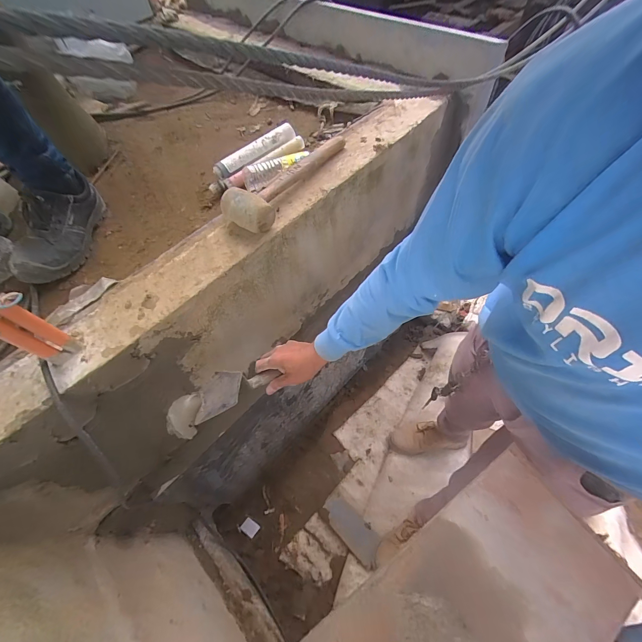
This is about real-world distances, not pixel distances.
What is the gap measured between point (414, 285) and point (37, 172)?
2.599ft

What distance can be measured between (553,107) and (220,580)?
1347mm

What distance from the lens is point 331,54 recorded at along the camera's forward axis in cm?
105.9

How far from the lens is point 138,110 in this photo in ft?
3.55

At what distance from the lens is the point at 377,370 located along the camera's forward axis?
4.874 feet

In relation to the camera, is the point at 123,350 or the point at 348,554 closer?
the point at 123,350

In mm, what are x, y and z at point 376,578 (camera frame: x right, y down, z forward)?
(43, 203, 240)

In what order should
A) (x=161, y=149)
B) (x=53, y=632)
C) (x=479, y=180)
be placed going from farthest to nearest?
(x=161, y=149) → (x=53, y=632) → (x=479, y=180)

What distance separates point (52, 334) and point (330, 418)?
1081 millimetres

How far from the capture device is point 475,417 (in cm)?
75.5

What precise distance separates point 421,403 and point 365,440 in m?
0.28

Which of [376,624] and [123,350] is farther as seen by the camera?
[123,350]

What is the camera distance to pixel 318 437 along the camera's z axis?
1.39m

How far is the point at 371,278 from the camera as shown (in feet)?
1.51

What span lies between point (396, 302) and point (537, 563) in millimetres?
306

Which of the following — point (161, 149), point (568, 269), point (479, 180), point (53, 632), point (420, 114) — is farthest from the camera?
point (161, 149)

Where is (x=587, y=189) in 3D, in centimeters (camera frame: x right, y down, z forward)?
(15.7, -7.7, 17.9)

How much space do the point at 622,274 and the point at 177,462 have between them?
0.88 meters

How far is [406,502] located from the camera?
113.6 cm

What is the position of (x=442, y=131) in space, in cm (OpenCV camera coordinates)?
(35.7, -56.0, 90.0)

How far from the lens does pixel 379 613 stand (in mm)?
227

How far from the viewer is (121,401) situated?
546 millimetres

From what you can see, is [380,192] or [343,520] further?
[343,520]
